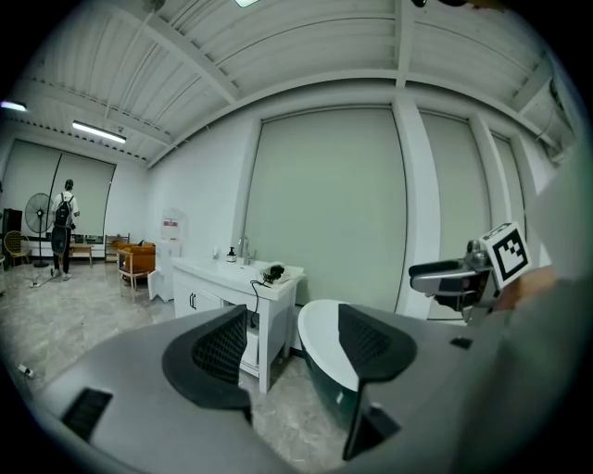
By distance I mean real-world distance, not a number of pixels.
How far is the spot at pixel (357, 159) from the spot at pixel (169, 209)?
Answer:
around 2.46 metres
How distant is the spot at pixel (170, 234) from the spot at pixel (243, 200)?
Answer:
around 1.30 metres
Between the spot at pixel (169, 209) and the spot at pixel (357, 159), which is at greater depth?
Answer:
the spot at pixel (169, 209)
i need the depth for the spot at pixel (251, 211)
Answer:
around 1.49 metres
